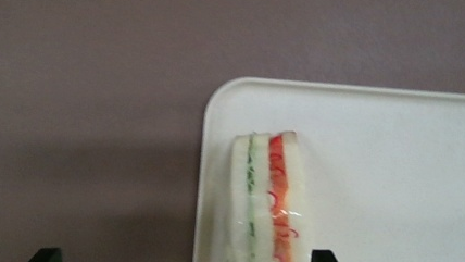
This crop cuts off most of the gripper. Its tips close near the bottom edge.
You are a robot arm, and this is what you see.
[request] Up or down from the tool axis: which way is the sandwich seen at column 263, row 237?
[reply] You'd move down.
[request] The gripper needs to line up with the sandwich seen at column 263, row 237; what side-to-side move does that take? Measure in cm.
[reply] Around 4.0cm right.
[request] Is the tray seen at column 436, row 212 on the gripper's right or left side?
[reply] Pretty sure it's right.
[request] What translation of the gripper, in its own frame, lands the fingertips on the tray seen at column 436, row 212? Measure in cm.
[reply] Go 17.8cm right, 4.5cm down and 15.3cm forward.
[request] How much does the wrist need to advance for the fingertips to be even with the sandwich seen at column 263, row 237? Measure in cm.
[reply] About 10.1cm along the axis.
